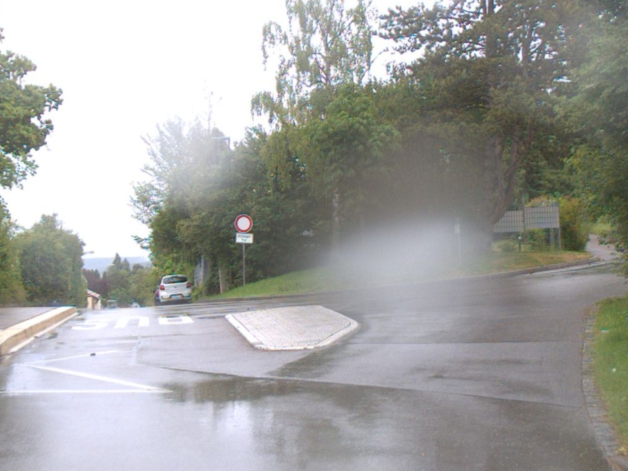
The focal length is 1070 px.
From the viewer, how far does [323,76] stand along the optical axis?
3686cm

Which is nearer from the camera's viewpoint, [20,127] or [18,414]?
[18,414]

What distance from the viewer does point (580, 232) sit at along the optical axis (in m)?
43.2

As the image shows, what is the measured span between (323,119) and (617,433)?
95.7 ft

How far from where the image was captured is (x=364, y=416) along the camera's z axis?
28.8 ft

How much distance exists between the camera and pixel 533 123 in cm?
3206

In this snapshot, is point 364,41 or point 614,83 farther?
point 364,41

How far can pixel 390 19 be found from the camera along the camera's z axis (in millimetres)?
37915

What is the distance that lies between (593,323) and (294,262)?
26.1 m

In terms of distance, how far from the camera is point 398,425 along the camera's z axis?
8.35 metres

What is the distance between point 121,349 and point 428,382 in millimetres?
5211

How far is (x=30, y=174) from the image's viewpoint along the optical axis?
3543 cm

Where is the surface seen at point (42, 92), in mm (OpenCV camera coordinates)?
(-7608, -3813, 29662)

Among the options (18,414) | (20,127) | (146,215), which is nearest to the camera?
(18,414)

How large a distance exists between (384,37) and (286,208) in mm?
6956

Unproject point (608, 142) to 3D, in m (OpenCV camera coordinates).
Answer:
(4.74, -1.43, 17.52)

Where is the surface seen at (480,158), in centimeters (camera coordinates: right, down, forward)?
(604, -267, 3929)

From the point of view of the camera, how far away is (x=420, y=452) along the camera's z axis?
737 cm

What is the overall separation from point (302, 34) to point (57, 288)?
734 inches

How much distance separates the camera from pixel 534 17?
109ft

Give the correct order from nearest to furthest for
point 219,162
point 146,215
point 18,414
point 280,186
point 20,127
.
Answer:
1. point 18,414
2. point 20,127
3. point 280,186
4. point 219,162
5. point 146,215

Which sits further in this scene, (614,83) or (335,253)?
(335,253)

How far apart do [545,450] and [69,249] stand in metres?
45.1
